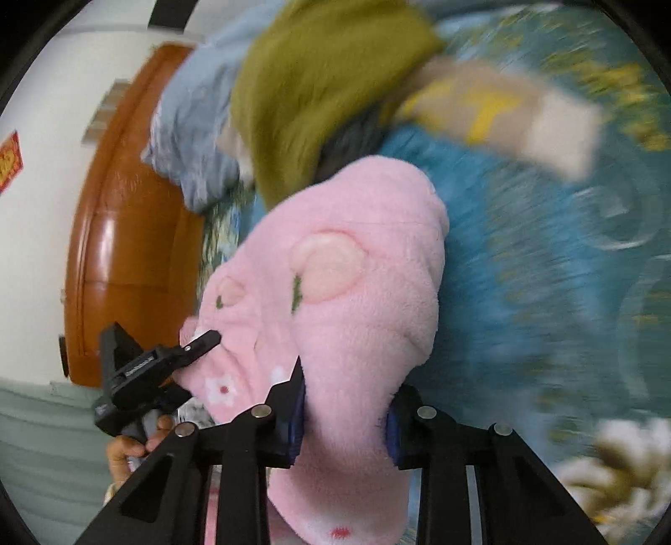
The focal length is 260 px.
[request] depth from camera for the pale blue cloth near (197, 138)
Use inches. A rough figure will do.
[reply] Roughly 23in
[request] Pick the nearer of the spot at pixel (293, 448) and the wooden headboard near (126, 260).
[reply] The spot at pixel (293, 448)
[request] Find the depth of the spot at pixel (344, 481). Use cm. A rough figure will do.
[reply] Roughly 8cm
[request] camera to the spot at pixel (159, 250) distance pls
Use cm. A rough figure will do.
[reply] Roughly 79cm
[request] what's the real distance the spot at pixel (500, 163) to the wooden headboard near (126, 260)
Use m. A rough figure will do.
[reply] Roughly 1.05m
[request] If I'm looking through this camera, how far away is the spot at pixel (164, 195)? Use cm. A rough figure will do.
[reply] Roughly 77cm
